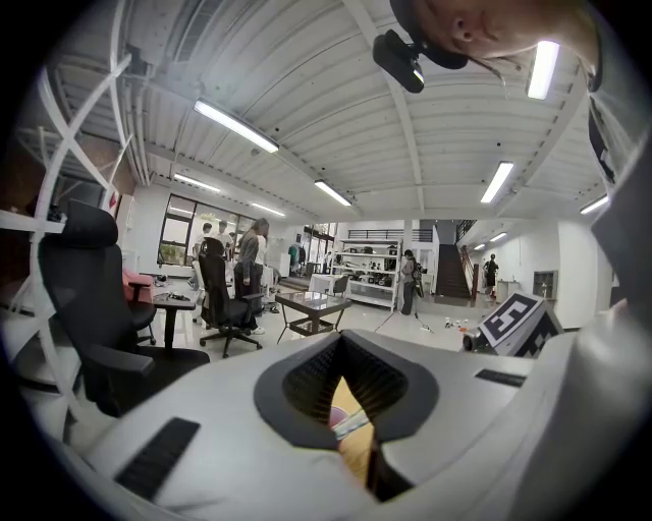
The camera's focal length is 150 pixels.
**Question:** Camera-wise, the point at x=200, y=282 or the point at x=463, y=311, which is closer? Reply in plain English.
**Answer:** Should be the point at x=200, y=282.

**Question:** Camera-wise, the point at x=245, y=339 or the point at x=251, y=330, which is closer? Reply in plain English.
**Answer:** Should be the point at x=245, y=339.

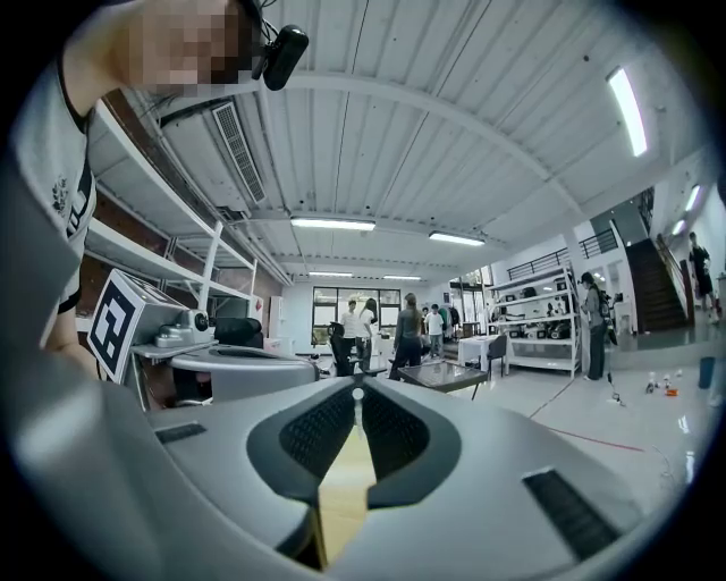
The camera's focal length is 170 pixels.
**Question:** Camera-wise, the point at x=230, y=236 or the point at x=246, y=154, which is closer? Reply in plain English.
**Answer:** Should be the point at x=246, y=154.

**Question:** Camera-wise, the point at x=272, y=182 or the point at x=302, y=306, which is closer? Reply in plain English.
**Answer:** Should be the point at x=272, y=182.

